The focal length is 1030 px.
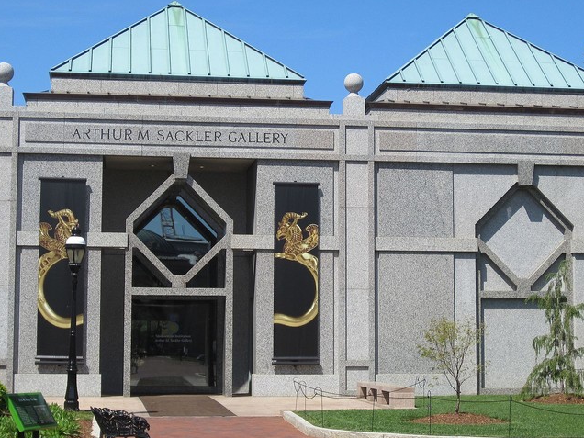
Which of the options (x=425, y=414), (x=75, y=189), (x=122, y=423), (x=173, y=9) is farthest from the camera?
(x=173, y=9)

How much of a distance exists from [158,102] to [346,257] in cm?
745

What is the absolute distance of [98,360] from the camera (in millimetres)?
29935

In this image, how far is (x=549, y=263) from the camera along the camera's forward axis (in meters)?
32.4

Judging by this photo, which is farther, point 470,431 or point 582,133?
point 582,133

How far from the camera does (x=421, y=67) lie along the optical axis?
112 ft

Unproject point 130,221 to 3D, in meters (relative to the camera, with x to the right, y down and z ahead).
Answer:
(-4.83, 0.08, 30.68)

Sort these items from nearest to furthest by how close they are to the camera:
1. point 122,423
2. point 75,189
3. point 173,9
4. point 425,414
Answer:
point 122,423, point 425,414, point 75,189, point 173,9

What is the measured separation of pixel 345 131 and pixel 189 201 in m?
5.30

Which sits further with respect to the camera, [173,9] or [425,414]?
[173,9]

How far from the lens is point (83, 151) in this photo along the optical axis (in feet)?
100

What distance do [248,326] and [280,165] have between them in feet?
18.4

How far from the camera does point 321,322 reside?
31032 mm

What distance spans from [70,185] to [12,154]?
190 cm

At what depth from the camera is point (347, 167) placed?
31.7 metres

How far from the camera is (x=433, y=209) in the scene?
31.8 m

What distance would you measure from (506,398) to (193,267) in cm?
1000

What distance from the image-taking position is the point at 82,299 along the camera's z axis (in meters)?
30.1

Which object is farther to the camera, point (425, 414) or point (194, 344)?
point (194, 344)

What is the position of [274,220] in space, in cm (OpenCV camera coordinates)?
(-54, 6, 3120)

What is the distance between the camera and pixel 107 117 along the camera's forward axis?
3073 cm

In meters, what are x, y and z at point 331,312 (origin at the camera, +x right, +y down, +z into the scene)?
(1.21, 2.84, 31.15)

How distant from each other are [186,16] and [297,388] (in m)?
13.8
